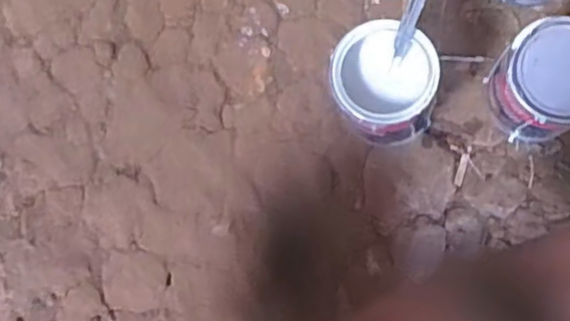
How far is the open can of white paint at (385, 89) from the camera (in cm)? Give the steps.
Opposite edges: (385, 19), (385, 145)
Physical span ≈ 14.0 cm
Span in pixels = 145 - 19 = 126 px
Focal length ≈ 660 px
Distance = focal length * physical span / span in pixels = 660 * 14.0 / 126 = 73.3 cm
